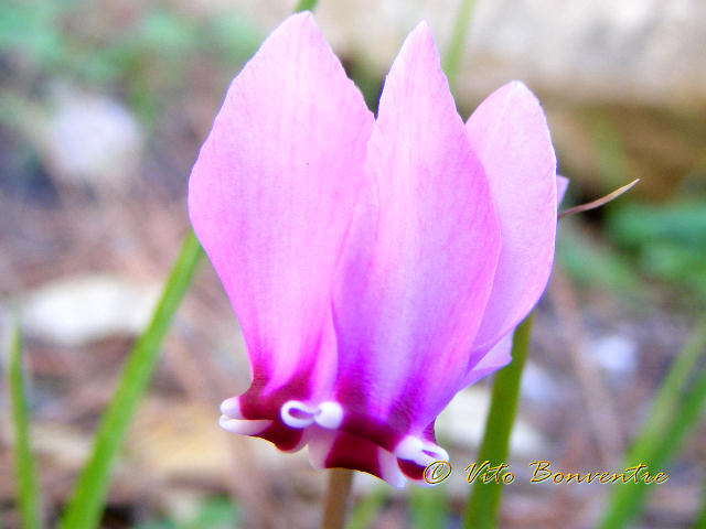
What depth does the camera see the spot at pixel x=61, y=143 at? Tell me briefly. Roughly 10.9 inches from the viewpoint.
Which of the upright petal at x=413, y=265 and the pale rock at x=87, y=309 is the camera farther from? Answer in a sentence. The pale rock lies farther out.
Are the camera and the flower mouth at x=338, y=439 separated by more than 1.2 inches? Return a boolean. True
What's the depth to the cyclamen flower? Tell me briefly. 2.6 inches, roughly.
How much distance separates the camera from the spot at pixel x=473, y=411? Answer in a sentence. It's roughly 7.2 inches from the lens.
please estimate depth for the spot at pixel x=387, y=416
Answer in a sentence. It's about 2.6 inches away.
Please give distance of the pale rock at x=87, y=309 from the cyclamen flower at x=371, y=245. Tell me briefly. Straight line: 5.7 inches.
